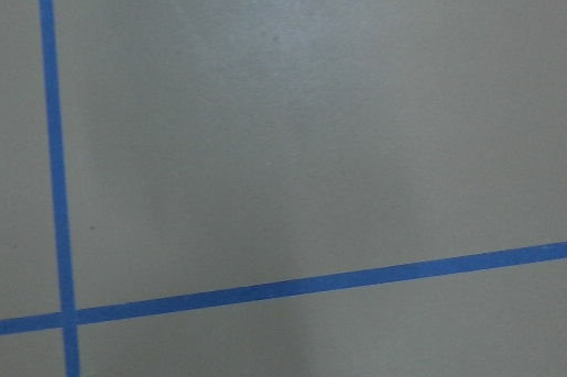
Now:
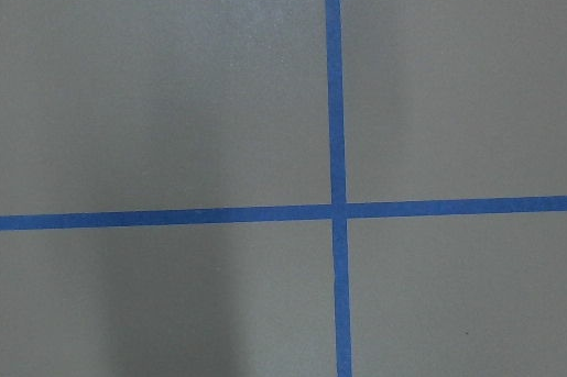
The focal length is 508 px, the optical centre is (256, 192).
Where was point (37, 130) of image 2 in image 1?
[360, 177]
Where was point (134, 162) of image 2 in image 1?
[470, 200]
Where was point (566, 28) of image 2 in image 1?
out of view
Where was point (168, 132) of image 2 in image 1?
[503, 164]
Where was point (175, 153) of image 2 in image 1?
[513, 185]
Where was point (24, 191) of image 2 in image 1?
[354, 244]
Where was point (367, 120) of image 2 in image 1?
out of view
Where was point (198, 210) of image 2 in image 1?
[548, 244]
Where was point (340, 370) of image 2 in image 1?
out of view
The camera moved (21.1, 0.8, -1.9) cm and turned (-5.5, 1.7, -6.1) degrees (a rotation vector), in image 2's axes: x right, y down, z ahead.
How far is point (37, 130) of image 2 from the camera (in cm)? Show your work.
Match in image 1: (360, 177)
Lens distortion: small
Corrected for the turn = (360, 177) rotated by (5.5, -1.7, 6.1) degrees = (349, 139)
Shift in x = 349 − 37 = 312 px
Pixels from centre = 349 − 256 = 93 px
Depth = (focal length × move right − pixels from centre × move ahead) / shift = (508 × 21.1 − 93 × (-1.9)) / 312 = (10718.8 − (-176.7)) / 312 = 10895.5 / 312 = 34.9 cm
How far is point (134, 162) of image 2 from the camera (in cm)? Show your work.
Match in image 1: (470, 200)
Lens distortion: small
Corrected for the turn = (470, 200) rotated by (5.5, -1.7, 6.1) degrees = (453, 173)
Shift in x = 453 − 134 = 319 px
Pixels from centre = 453 − 256 = 197 px
Depth = (focal length × move right − pixels from centre × move ahead) / shift = (508 × 21.1 − 197 × (-1.9)) / 319 = (10718.8 − (-374.3)) / 319 = 11093.1 / 319 = 34.8 cm
